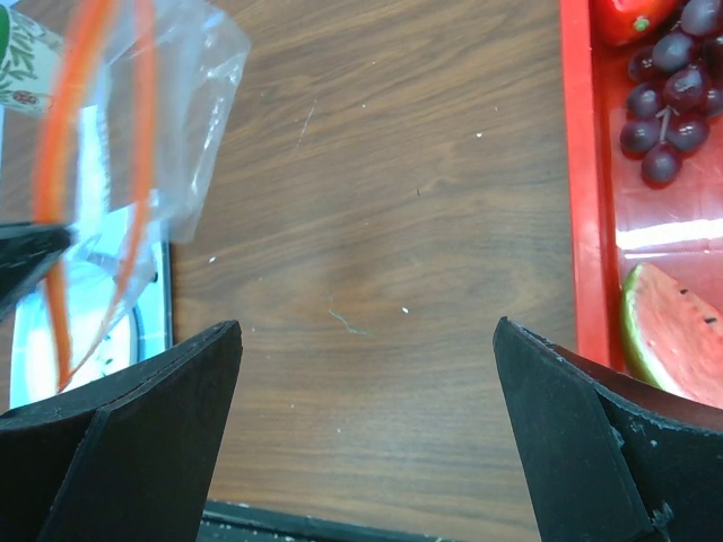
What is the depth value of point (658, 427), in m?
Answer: ~0.065 meters
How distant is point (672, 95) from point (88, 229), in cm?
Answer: ~32.1 centimeters
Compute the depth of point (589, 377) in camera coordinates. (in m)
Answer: ~0.093 meters
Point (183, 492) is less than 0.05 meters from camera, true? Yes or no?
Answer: no
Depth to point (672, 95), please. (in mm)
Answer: ~236 millimeters
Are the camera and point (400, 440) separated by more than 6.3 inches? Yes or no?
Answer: yes
